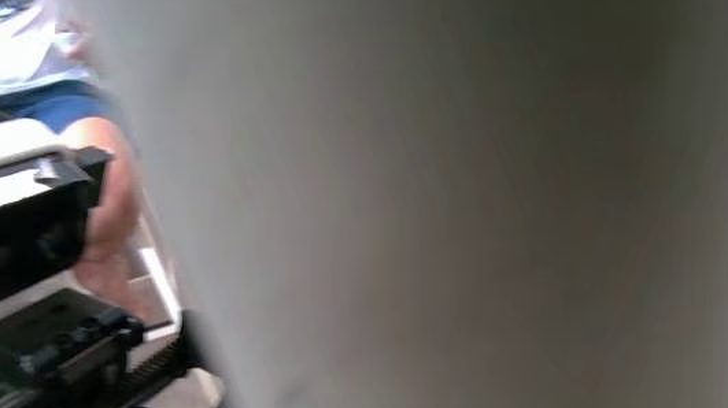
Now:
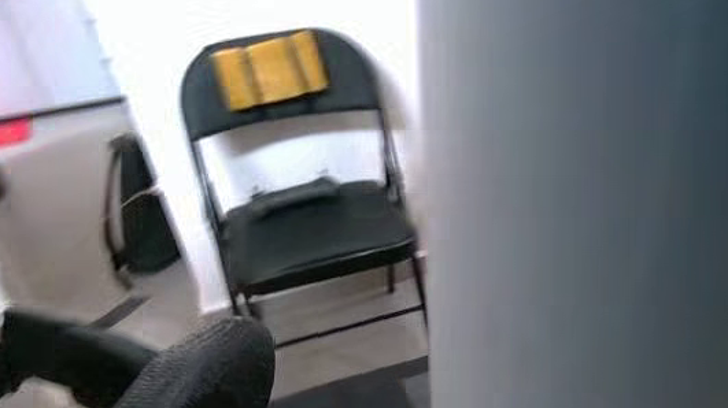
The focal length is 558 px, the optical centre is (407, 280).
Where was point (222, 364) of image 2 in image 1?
on the gripper
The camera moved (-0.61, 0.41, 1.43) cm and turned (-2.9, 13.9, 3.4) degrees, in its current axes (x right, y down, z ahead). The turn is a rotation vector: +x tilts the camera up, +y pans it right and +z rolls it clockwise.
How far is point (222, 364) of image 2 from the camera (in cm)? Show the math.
Match in image 1: it moves with the camera, so can't triangulate
Depth by eye ≈ 8.0 cm
